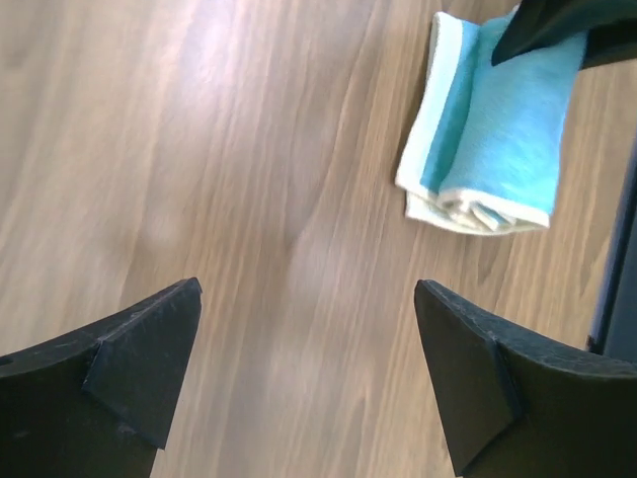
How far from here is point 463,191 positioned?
0.679 feet

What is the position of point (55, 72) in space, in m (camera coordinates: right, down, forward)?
(-0.128, -0.081, 0.193)

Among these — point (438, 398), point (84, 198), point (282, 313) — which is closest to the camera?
point (438, 398)

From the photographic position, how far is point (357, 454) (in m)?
0.248

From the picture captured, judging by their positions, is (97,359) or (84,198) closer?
(97,359)

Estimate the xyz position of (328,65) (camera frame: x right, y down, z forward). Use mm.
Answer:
(6, -100, 229)

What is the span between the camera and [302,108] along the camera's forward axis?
22.7 cm

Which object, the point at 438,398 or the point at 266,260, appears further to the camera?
the point at 266,260

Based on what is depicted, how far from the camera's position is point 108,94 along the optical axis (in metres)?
0.199

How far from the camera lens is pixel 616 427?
52 millimetres

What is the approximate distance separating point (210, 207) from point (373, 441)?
0.178 metres

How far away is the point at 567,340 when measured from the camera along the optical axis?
0.291 meters

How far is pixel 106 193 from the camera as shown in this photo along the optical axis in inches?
7.94

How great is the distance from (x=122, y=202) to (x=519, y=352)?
7.62 inches

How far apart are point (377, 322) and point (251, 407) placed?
9.0 cm

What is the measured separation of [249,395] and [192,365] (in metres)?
0.037

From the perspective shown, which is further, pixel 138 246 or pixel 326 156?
pixel 326 156

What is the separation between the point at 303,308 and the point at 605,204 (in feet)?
0.796

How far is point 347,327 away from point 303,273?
0.145 feet

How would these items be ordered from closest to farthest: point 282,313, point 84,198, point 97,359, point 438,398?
point 97,359 → point 438,398 → point 84,198 → point 282,313

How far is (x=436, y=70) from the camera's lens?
0.234 metres

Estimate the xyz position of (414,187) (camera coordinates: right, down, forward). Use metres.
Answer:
(0.057, -0.031, 0.236)

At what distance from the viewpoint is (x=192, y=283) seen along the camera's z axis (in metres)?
0.149
